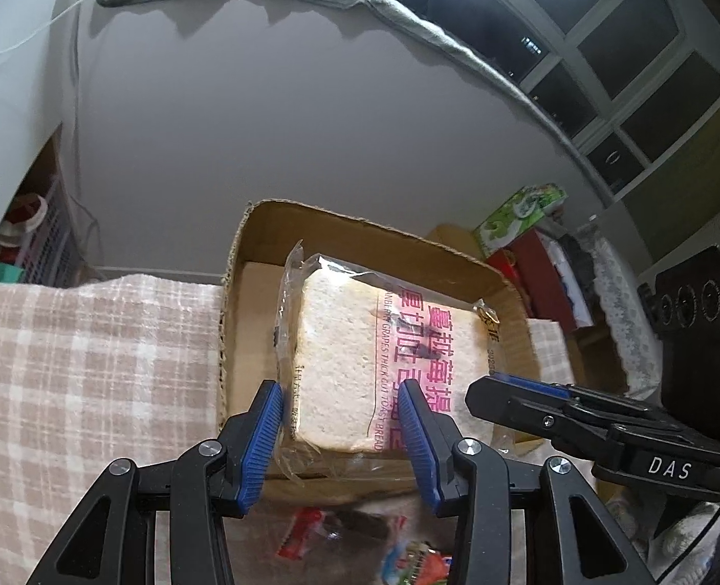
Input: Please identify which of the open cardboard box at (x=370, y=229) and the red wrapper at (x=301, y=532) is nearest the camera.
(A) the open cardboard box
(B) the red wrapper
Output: (B) the red wrapper
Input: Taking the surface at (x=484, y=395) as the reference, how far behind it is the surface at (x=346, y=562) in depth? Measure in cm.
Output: 3 centimeters
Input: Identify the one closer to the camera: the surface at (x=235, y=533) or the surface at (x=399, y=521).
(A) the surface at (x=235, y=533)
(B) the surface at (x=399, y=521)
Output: (A) the surface at (x=235, y=533)
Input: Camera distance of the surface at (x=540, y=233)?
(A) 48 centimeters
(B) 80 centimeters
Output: (B) 80 centimeters
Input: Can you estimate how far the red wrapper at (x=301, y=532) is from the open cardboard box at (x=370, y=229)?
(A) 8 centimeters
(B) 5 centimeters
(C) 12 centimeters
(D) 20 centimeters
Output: (D) 20 centimeters
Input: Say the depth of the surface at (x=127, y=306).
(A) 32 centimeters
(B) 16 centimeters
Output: (B) 16 centimeters
